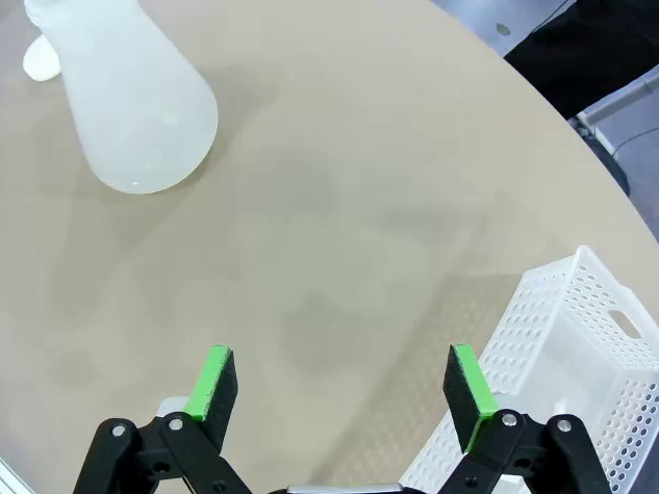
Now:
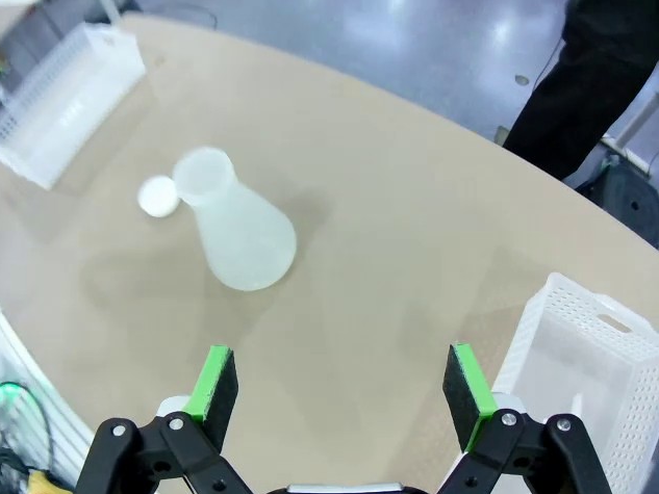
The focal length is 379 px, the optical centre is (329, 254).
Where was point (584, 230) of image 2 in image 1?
[595, 198]
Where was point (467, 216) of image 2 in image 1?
[467, 141]
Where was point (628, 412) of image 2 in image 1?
[604, 425]
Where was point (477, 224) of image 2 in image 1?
[478, 154]
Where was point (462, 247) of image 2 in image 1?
[455, 179]
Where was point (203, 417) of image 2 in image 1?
on the gripper
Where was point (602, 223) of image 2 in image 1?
[613, 195]
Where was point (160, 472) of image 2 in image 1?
on the gripper
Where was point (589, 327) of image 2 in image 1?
[589, 319]
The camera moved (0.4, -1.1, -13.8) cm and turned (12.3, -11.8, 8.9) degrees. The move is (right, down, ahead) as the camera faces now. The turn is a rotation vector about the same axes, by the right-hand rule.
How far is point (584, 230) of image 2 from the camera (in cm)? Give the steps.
Same point in image 1: (595, 198)
Lens distortion: too large to triangulate
Depth ≈ 41.2 cm
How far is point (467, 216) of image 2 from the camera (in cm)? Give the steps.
Same point in image 1: (467, 141)
Lens distortion: too large to triangulate
Depth ≈ 42.6 cm
